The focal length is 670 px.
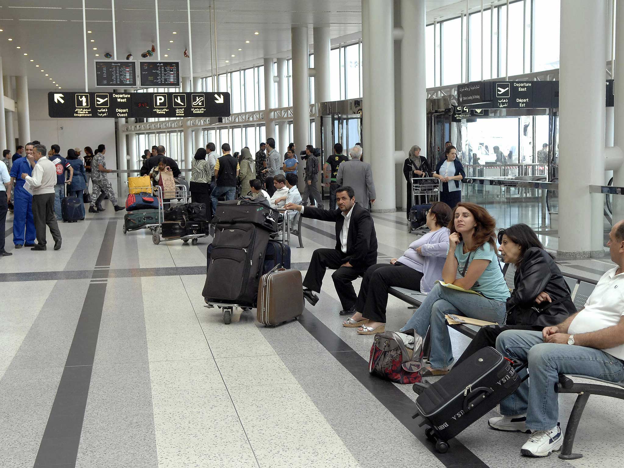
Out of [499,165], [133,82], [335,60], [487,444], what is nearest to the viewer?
[487,444]

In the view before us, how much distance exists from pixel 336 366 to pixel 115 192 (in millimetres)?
26819

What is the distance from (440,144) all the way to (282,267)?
13288 millimetres

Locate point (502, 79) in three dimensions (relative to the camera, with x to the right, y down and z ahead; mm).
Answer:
(5357, -4345, 18922)

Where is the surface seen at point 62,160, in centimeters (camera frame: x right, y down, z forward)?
(-600, -177, 1617)

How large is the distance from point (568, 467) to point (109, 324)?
14.0 ft

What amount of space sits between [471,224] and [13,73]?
3423cm

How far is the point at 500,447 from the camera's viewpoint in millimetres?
3389

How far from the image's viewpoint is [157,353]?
516 cm

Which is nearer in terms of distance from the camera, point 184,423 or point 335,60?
point 184,423

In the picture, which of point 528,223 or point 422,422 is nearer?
point 422,422

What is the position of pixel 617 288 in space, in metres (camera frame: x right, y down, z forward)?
(1.48, 0.26, 3.25)

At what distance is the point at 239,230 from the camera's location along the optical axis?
20.0ft

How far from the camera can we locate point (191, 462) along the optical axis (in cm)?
321

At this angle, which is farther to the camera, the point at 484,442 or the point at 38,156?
the point at 38,156

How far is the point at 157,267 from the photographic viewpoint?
932 cm

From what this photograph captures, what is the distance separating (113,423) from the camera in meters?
3.73

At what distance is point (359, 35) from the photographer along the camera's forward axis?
25.9 metres

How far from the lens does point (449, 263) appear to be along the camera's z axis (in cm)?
459

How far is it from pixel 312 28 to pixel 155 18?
6.97m

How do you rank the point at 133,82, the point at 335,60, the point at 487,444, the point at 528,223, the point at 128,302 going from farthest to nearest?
the point at 335,60 → the point at 133,82 → the point at 528,223 → the point at 128,302 → the point at 487,444

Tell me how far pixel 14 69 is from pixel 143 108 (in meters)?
18.0

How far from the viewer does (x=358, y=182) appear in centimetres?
1259
